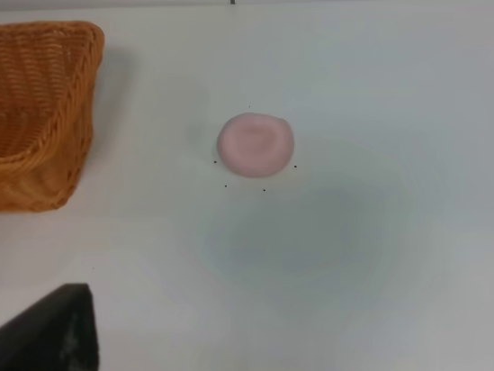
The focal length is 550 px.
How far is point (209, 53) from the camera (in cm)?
61.3
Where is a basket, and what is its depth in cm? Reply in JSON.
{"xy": [40, 113], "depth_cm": 55.6}
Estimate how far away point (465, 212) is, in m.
0.465
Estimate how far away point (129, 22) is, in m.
0.656
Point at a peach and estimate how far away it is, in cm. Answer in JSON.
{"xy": [255, 142], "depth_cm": 49.3}
